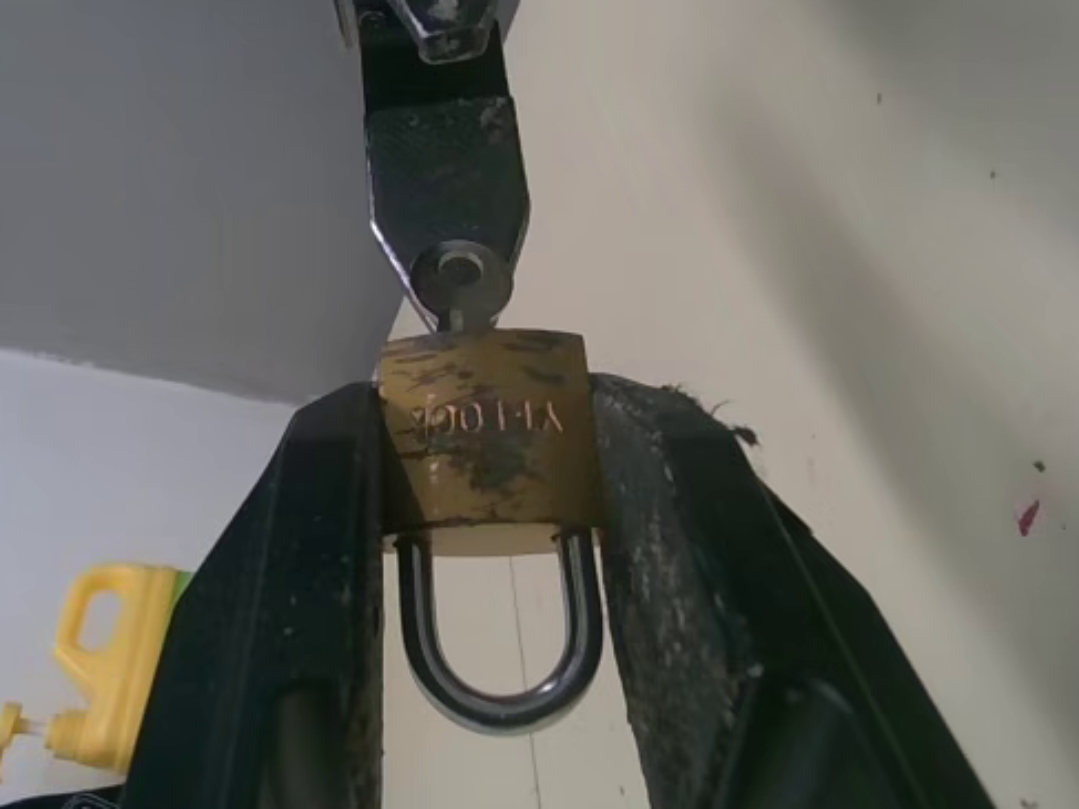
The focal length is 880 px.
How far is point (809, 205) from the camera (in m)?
0.232
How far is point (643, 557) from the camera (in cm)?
7.7
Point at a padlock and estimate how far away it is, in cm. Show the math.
Location: (495, 473)
Endpoints: (490, 331), (496, 732)
Size in the image = sqrt((496 - 490)^2 + (732 - 331)^2) = 401 px
True size: about 4.1 cm
Distance = focal length * true size / size in the image = 880 * 4.1 / 401 = 9.0 cm
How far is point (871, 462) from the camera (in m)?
0.192
